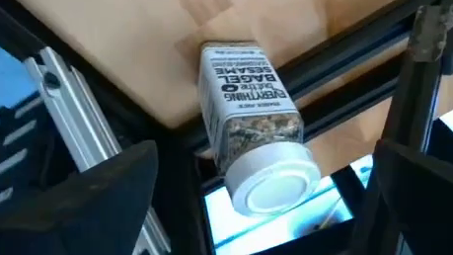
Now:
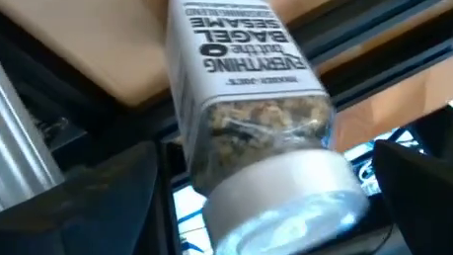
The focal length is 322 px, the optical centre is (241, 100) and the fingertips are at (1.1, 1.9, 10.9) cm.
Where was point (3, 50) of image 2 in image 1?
[95, 92]
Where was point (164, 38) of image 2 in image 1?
[197, 81]
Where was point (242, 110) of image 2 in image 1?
[246, 121]
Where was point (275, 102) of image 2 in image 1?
[266, 117]
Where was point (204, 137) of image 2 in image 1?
[225, 139]
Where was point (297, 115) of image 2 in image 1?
[279, 124]
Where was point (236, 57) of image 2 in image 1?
[243, 92]
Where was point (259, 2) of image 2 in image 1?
[258, 55]
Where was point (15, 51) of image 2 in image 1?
[99, 91]
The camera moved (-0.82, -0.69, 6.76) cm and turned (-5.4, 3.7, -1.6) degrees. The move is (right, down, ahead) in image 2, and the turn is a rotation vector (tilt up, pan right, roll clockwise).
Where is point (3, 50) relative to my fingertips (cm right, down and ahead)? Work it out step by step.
In image 1: (95, 92)
Lens distortion: small
With the camera's turn undone = (95, 92) rotated by (5.4, -3.7, 1.6) degrees = (69, 56)
Shift in x = 69 - 3 = 66 px
Pixels from centre = 69 - 241 = -172 px
Depth = (focal length * move right - pixels from centre * move ahead) / shift = (322 * (-0.82) - (-172) * 6.76) / 66 = (-264.04 - (-1162.72)) / 66 = 898.68 / 66 = 13.6 cm
Right of the camera = (x - centre x) * depth / focal length = (3 - 241) * 13.6 / 322 = -10.1 cm
Down from the camera = (y - centre y) * depth / focal length = (50 - 100) * 13.6 / 322 = -2.1 cm
From the fingertips = (right, down, depth) - fingertips = (-10.1, -2.1, 13.6) - (1.1, 1.9, 10.9) = (-11.2, -4.0, 2.7) cm
If I closed now, would that point be between the fingertips? no
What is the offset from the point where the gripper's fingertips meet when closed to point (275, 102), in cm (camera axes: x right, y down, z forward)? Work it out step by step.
In image 1: (266, 117)
Lens distortion: small
With the camera's turn undone = (266, 117) rotated by (5.4, -3.7, 1.6) degrees = (245, 87)
Shift in x = 245 - 275 = -30 px
Pixels from centre = 245 - 241 = 4 px
Depth = (focal length * move right - pixels from centre * move ahead) / shift = (322 * (-0.82) - 4 * 6.76) / (-30) = (-264.04 - 27.04) / (-30) = -291.08 / (-30) = 9.7 cm
Right of the camera = (x - centre x) * depth / focal length = (275 - 241) * 9.7 / 322 = 1.0 cm
Down from the camera = (y - centre y) * depth / focal length = (102 - 100) * 9.7 / 322 = 0.1 cm
From the fingertips = (right, down, depth) - fingertips = (1.0, 0.1, 9.7) - (1.1, 1.9, 10.9) = (-0.1, -1.8, -1.2) cm
If I closed now, would that point be between the fingertips? no
